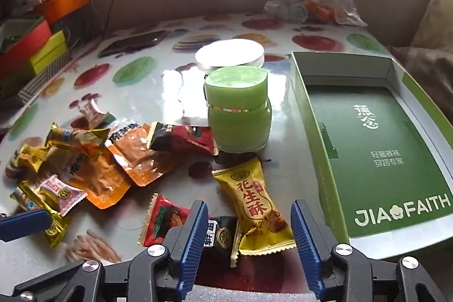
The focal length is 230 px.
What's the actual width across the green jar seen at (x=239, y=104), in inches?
Just about 1.9 in.
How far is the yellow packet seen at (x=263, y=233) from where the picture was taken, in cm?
The camera is 13.5 cm from the yellow packet seen at (x=263, y=233).
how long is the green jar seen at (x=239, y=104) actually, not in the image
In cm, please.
Estimated 7.3 cm.
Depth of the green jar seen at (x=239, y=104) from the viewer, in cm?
Approximately 16.5 cm.
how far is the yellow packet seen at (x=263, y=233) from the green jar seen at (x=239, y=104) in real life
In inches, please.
3.6 in or so.
